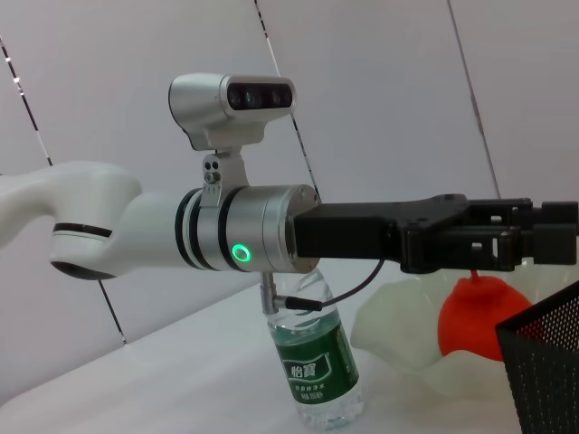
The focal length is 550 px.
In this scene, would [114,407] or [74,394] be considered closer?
[114,407]

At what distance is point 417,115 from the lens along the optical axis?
718mm

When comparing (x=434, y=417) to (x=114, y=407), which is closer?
(x=434, y=417)

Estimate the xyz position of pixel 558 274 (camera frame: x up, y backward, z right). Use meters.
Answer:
(-0.051, -0.503, 0.239)

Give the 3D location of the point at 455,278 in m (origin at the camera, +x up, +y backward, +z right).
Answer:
(-0.063, -0.569, 0.165)

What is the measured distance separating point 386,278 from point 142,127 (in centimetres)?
44.4

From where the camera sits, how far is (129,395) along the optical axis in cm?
66.1

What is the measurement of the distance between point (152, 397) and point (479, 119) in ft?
1.620

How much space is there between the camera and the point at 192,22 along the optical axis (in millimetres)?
893

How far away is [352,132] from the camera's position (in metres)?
0.848

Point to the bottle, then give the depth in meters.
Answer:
[317, 362], 0.436 meters

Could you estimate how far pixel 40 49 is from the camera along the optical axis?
805mm

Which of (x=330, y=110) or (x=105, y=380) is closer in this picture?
(x=105, y=380)

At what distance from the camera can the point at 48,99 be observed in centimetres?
81.2

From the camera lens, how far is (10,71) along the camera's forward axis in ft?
2.599

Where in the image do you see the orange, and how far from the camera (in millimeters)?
(475, 312), 458 millimeters

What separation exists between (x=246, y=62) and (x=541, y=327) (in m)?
0.736

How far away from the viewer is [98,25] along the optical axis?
2.743ft

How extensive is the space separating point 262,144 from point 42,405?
518 millimetres
